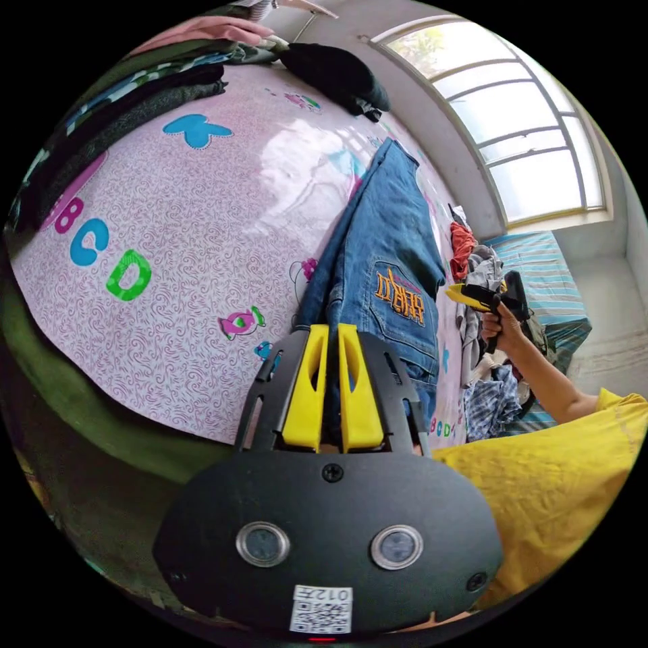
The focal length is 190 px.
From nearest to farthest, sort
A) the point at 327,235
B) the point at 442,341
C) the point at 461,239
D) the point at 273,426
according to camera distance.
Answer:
the point at 273,426 < the point at 327,235 < the point at 442,341 < the point at 461,239

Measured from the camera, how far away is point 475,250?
2.496 feet

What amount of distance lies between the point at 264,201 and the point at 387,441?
26.3cm

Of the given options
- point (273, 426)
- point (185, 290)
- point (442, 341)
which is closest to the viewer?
point (273, 426)

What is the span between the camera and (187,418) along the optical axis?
0.126 meters

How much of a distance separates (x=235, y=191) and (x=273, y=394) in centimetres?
23.2

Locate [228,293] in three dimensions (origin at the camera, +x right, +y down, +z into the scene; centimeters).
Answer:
(-9.2, -3.4, 16.5)

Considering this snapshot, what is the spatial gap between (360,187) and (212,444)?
45.7 centimetres

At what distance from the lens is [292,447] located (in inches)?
2.43

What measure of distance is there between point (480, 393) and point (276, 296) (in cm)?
99.8

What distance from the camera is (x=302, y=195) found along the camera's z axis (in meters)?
0.237

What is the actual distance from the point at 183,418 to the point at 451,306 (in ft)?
2.491

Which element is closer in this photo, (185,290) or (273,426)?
(273,426)

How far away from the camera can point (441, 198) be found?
0.892 meters

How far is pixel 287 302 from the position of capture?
207mm

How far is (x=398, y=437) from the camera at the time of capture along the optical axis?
6.1cm

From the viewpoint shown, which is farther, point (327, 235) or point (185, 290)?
point (327, 235)

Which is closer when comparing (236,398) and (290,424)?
(290,424)

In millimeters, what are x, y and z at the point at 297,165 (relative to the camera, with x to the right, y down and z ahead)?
(-46, -265, 237)

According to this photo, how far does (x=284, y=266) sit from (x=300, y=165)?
20.0 cm

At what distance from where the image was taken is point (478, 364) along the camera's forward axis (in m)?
0.731

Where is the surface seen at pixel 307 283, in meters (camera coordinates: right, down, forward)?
(-0.022, -0.056, 0.226)

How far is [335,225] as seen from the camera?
26.8 cm
